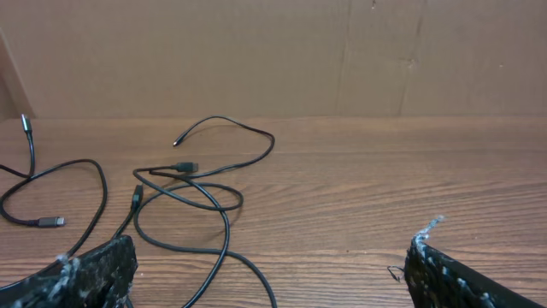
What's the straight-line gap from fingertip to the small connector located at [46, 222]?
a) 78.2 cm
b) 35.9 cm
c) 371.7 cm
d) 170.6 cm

b

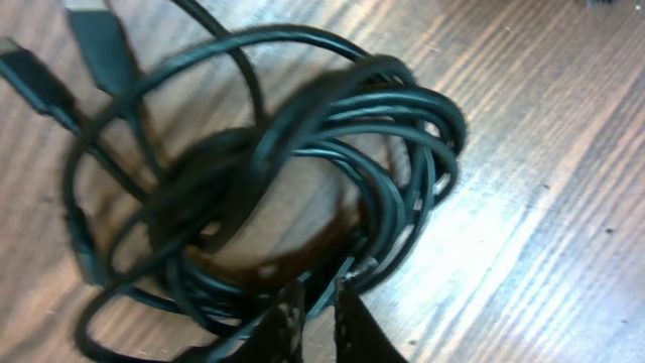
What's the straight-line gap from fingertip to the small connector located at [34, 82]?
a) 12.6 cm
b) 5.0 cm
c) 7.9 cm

a

